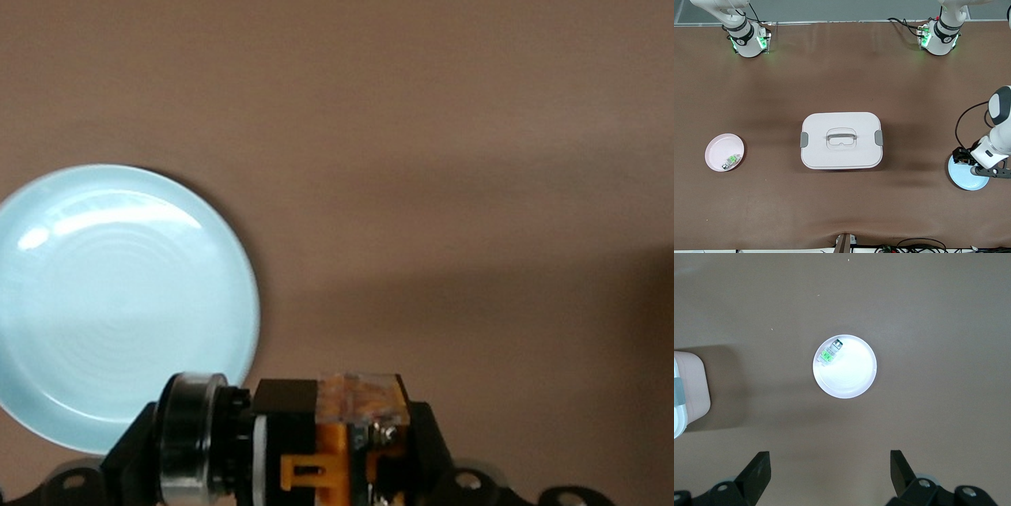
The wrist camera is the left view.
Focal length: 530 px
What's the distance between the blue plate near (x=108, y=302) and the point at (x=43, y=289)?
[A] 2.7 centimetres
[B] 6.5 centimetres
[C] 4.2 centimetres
C
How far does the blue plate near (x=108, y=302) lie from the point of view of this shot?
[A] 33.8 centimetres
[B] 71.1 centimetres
A
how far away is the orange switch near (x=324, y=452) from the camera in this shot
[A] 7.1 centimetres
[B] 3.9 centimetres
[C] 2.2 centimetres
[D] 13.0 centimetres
D
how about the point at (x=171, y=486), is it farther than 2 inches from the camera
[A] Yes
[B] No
A
